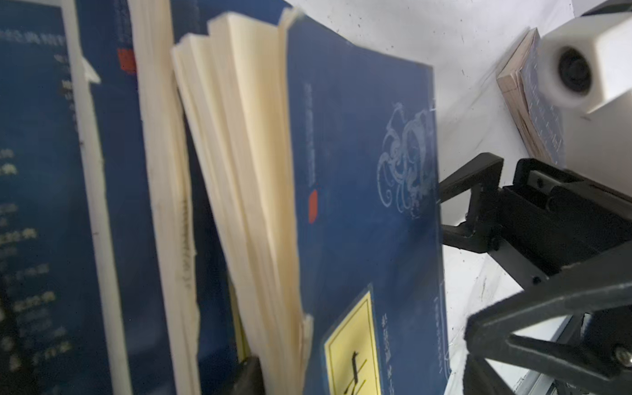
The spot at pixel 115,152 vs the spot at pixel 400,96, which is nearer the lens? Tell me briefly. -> The spot at pixel 115,152 is closest.
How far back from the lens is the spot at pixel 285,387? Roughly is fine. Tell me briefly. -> The camera is 3in from the spot at pixel 285,387.
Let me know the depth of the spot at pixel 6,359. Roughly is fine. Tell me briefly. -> Depth: 3in.
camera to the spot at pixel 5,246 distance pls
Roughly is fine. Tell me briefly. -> 3in, roughly.
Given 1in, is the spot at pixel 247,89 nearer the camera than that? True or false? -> False.
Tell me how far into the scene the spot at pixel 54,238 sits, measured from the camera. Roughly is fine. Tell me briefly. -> The camera is 4in from the spot at pixel 54,238.
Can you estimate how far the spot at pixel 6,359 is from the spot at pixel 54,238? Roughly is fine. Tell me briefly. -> That's roughly 1in.
